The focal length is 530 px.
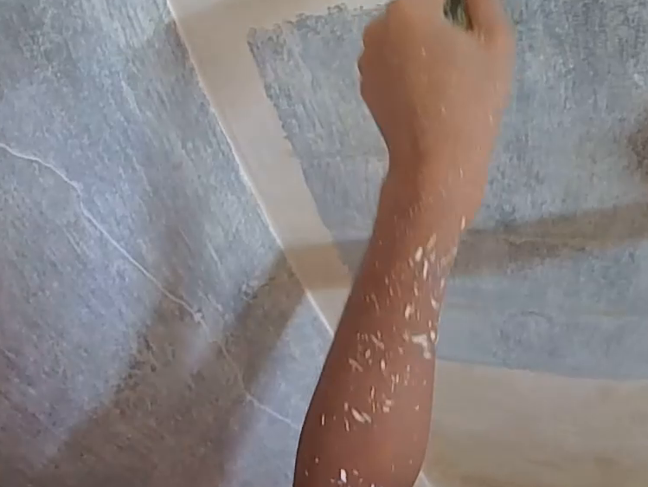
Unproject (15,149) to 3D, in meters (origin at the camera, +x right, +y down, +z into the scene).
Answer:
(-0.265, -0.070, 0.391)

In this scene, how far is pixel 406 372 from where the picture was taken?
0.946ft

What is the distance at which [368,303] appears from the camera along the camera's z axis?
0.28 m

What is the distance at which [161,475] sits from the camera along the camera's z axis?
0.56 m

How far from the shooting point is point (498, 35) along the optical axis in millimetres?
248

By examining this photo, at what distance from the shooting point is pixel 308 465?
12.36 inches

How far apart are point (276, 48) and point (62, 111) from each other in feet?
0.70

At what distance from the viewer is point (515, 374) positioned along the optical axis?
2.508 feet

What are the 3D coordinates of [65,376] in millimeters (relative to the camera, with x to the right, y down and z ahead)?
(-252, 127, 456)

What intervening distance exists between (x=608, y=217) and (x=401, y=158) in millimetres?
307

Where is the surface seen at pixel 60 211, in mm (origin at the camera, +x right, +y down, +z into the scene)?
(-241, -24, 439)

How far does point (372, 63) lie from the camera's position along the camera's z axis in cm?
26.7

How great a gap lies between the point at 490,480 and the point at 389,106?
1178 millimetres

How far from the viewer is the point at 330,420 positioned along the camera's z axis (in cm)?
30.0

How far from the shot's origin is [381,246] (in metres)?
0.28

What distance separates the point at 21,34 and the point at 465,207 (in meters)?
0.38
